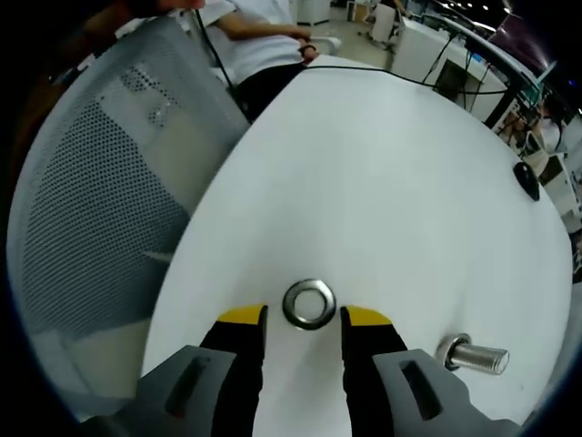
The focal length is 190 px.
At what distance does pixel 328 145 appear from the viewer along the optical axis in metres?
0.170

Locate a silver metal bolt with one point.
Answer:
[473, 356]

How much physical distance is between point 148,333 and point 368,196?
23.1 centimetres

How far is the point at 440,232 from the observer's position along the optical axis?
0.137 m

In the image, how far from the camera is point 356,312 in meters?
0.093

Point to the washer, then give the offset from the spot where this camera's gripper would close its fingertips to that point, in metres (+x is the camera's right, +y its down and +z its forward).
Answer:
(309, 303), offset (0.004, -0.007, -0.002)

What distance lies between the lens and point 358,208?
0.147m

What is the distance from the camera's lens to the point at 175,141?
141 mm

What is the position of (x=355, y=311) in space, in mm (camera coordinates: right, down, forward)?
(32, 48, 94)

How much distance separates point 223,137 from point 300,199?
0.363 feet

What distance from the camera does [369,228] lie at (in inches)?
5.56

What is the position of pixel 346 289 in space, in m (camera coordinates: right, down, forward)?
(0.034, 0.046, 0.126)

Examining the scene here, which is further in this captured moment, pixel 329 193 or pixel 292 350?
pixel 329 193

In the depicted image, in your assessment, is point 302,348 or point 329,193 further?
point 329,193

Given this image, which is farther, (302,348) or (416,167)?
(416,167)

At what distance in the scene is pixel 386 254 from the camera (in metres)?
0.134

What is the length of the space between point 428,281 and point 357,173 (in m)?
0.110

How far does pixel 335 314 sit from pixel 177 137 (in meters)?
0.198

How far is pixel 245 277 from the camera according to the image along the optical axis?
0.131 m
